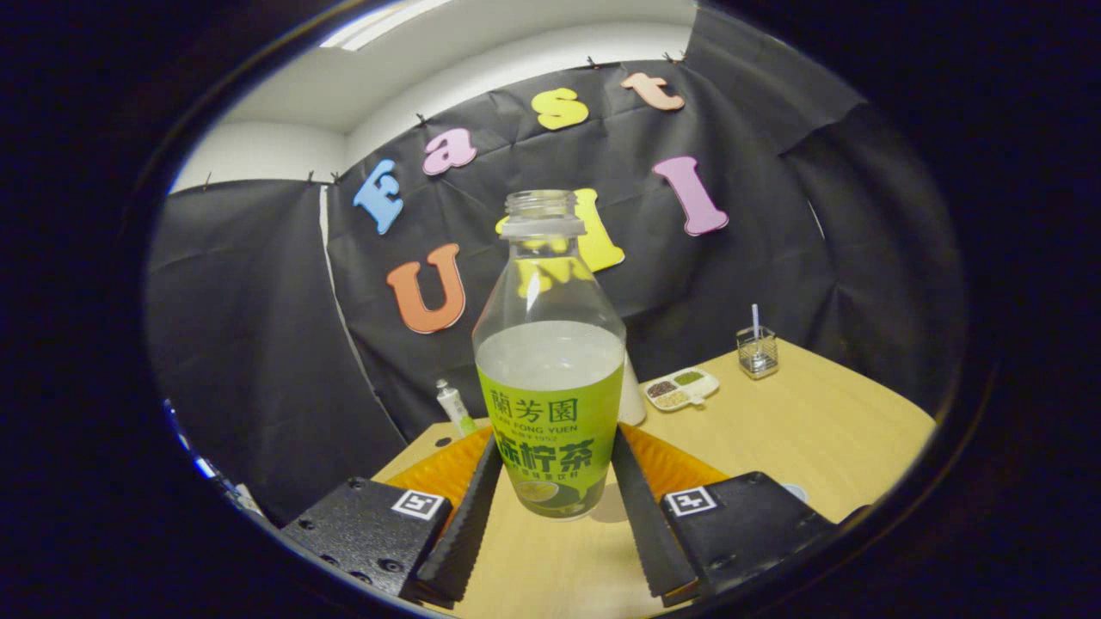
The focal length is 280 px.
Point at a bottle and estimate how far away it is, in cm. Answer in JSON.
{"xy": [548, 329], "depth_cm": 9.2}
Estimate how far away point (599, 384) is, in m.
0.09
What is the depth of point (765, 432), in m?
0.31
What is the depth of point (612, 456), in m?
0.12
